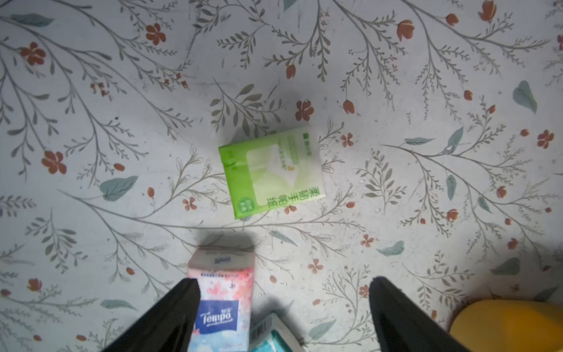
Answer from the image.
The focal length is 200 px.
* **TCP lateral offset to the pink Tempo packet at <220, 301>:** left: 47 millimetres
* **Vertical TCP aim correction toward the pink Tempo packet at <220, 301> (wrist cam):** down
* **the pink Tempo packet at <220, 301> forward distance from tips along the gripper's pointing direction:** 34 millimetres
